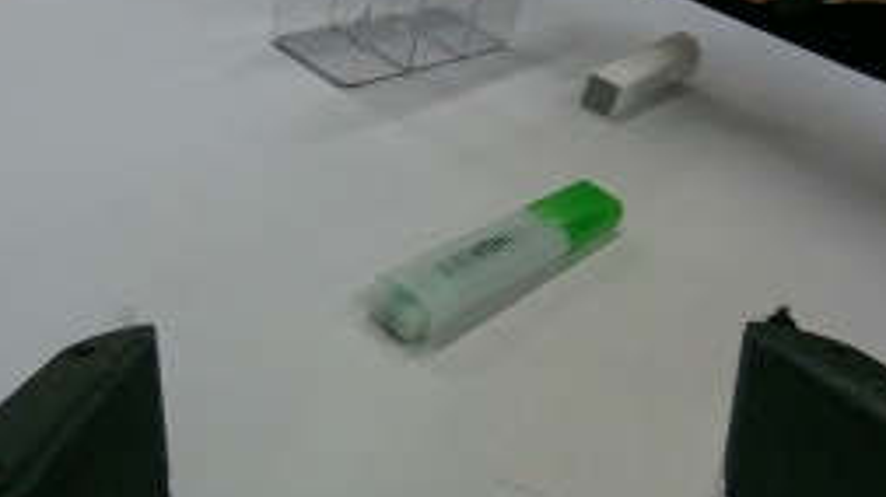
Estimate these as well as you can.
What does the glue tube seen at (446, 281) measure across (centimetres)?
around 2.2cm
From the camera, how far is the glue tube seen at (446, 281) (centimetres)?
around 23.7cm
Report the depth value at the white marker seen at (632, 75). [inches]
around 14.8in
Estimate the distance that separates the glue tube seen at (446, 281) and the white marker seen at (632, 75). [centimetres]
around 20.3cm
